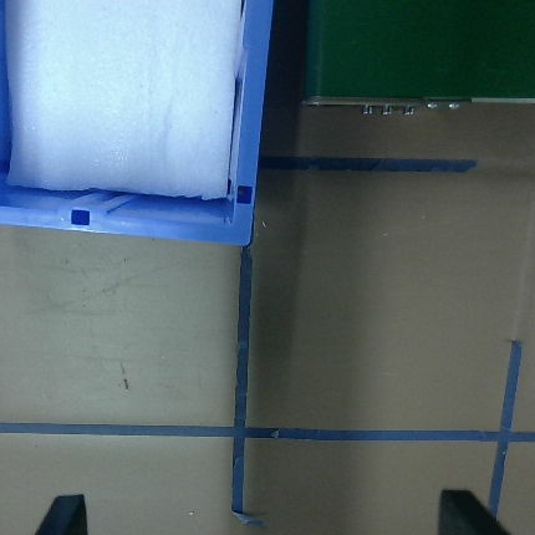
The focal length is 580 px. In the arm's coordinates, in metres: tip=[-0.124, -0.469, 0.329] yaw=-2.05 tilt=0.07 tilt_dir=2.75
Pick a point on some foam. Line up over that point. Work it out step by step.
Foam: pixel (123, 83)
Spot straight below the gripper: (227, 294)
Offset right in the image ≈ -0.074 m
Offset up in the image ≈ 0.166 m
Image right, in the arm's axes = (cos(yaw), sin(yaw)) = (cos(-2.05), sin(-2.05)) = (-0.461, -0.887)
Image up, in the arm's axes = (-sin(yaw), cos(yaw)) = (0.887, -0.461)
Move = offset right * image right + offset up * image up = -0.074 * (-0.461, -0.887) + 0.166 * (0.887, -0.461) = (0.181, -0.011) m
New position = tip + move = (-0.124, -0.469) + (0.181, -0.011) = (0.057, -0.480) m
Length of the move = sqrt(0.181^2 + (-0.011)^2) = 0.181 m
Lined up already (within 0.02 m)? 0.181 >= 0.02, so no
